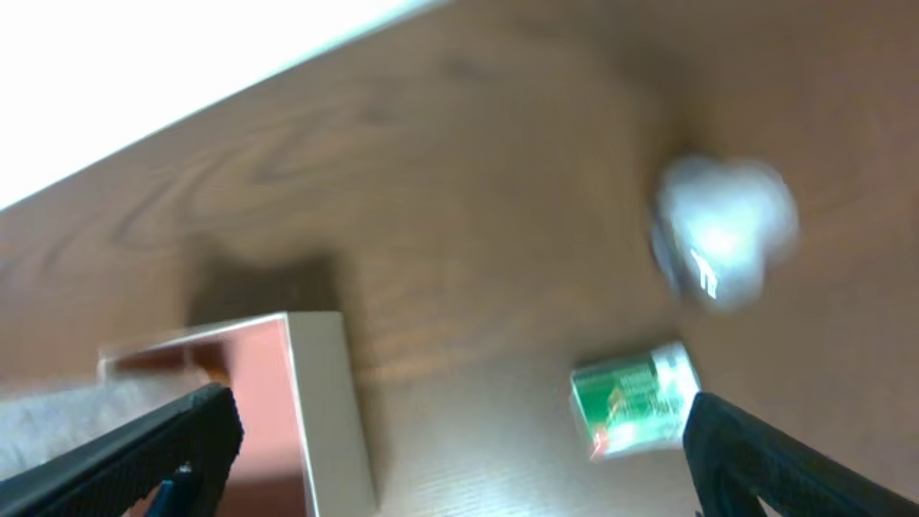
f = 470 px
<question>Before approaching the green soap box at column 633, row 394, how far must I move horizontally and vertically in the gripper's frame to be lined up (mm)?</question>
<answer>right: 133, down: 168</answer>
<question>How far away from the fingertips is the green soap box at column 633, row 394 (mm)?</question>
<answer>296</answer>
